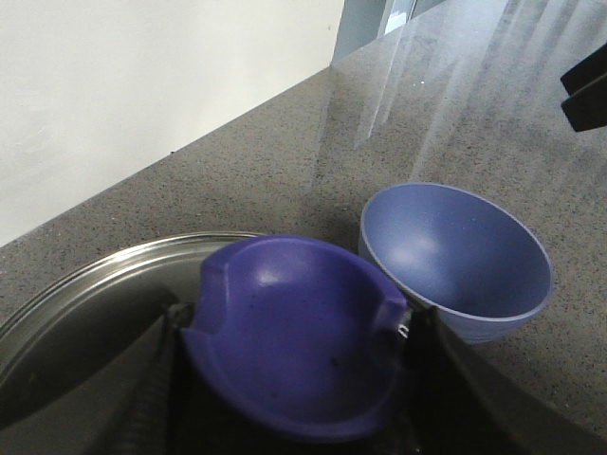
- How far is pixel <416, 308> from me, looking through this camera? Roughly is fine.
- 19 centimeters
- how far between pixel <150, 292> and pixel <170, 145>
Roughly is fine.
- 33 centimeters
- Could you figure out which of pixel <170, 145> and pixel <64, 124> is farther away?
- pixel <170, 145>
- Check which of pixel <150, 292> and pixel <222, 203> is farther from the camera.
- pixel <222, 203>
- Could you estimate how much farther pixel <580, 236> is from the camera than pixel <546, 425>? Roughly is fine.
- 44 centimeters
